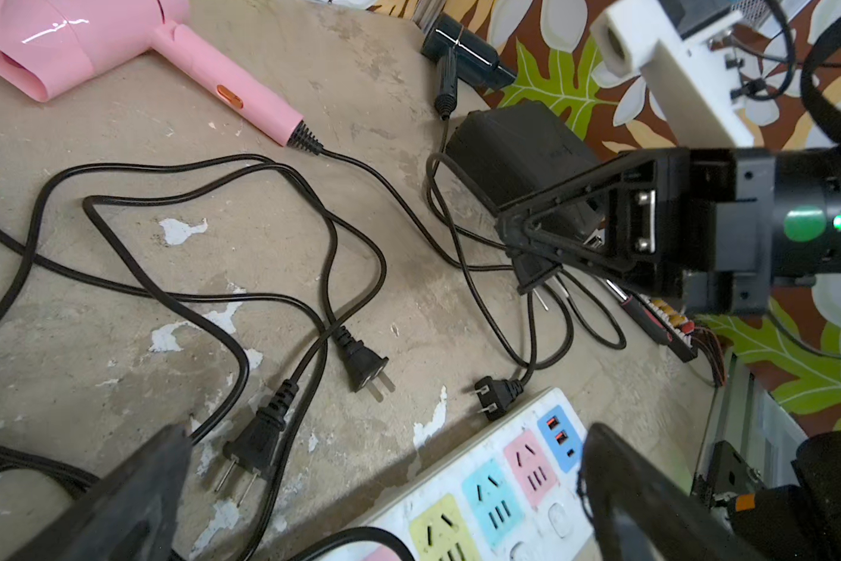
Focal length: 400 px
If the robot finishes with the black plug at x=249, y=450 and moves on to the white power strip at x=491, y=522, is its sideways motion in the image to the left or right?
right
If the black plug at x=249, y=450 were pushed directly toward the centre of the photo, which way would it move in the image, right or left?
right
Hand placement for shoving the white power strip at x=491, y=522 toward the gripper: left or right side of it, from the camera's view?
right
